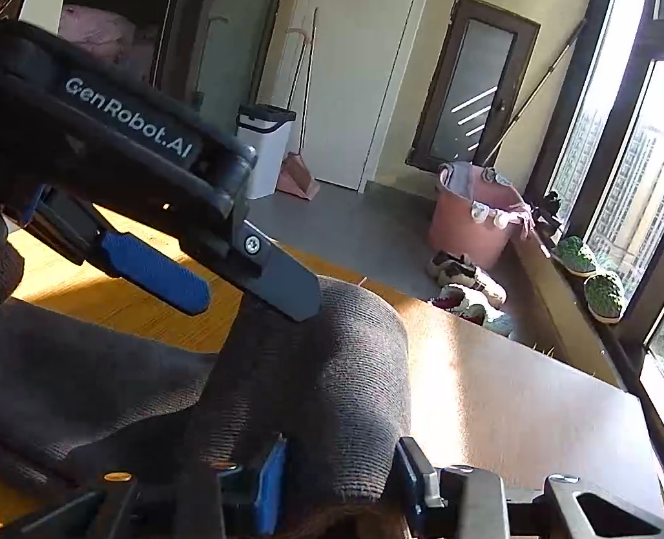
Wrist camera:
What's the distance from my viewpoint to point (491, 194) in meters? Format: JSON
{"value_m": 2.19}
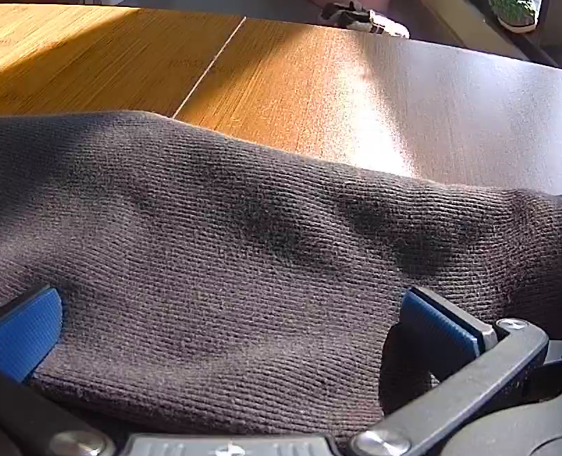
What's the distance from my viewpoint to point (117, 52) in meters? Format: JSON
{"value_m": 0.31}
